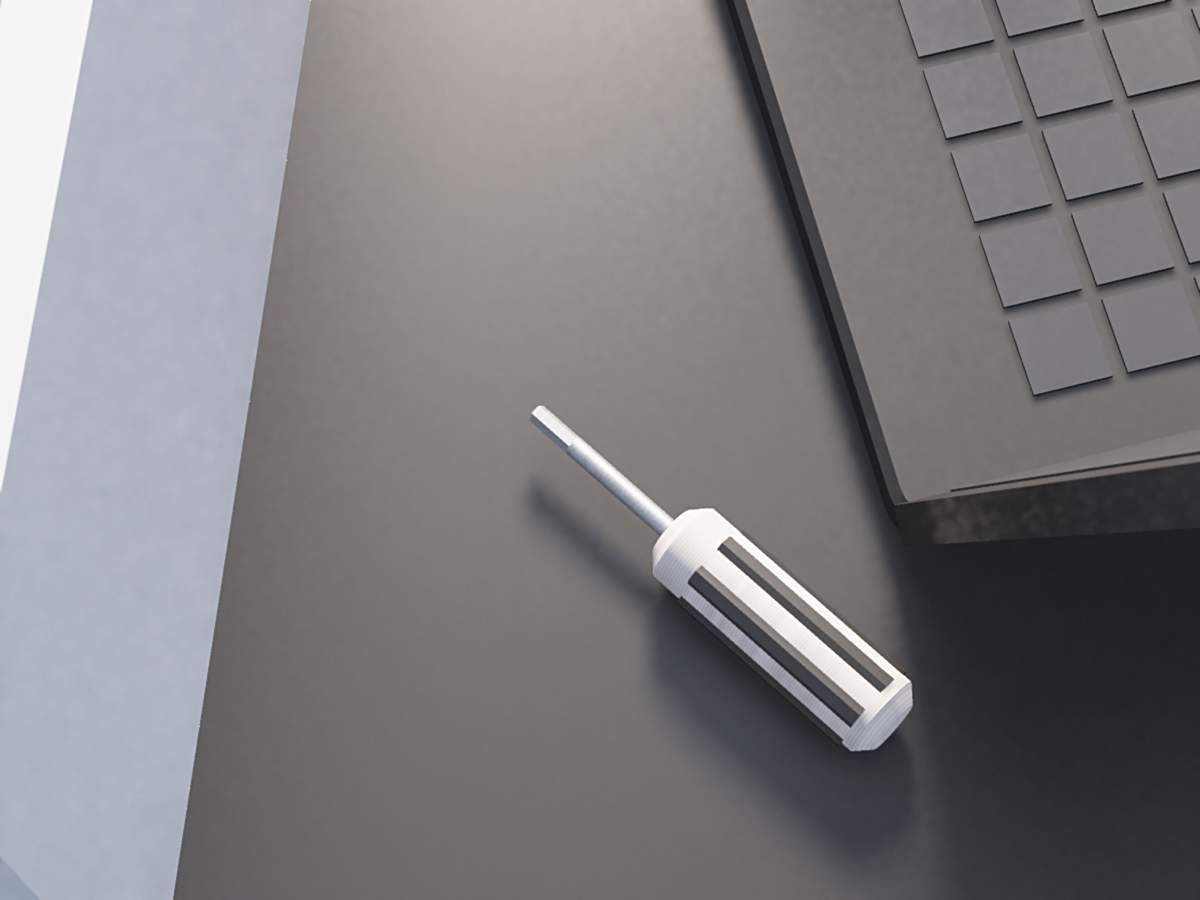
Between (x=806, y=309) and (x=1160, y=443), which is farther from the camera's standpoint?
(x=806, y=309)

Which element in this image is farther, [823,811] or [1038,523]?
[823,811]

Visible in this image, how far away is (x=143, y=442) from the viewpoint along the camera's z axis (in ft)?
1.423

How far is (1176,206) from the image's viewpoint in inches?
21.07

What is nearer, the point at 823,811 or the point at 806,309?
the point at 823,811

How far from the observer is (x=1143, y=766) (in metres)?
0.508

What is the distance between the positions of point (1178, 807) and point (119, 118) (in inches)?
9.37

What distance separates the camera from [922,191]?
537 millimetres

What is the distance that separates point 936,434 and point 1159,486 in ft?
0.578

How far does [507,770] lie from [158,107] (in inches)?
5.93

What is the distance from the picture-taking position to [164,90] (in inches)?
16.75

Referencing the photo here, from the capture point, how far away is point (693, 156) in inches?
21.79

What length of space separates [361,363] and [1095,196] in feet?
0.488

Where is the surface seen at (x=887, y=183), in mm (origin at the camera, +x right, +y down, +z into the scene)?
(57, -53, 538)

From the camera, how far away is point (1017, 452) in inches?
20.37

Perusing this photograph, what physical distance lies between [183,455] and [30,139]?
0.373ft

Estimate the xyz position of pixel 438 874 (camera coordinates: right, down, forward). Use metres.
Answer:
(-0.030, 0.078, 0.500)

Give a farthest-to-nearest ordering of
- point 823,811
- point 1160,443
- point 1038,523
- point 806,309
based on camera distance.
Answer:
point 806,309 → point 823,811 → point 1160,443 → point 1038,523

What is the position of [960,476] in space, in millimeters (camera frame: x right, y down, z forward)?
(68, 5, 516)

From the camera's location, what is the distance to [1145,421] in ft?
1.705

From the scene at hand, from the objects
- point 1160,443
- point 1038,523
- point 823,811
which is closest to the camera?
point 1038,523

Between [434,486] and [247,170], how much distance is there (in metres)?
0.071

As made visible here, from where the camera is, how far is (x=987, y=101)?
1.783ft
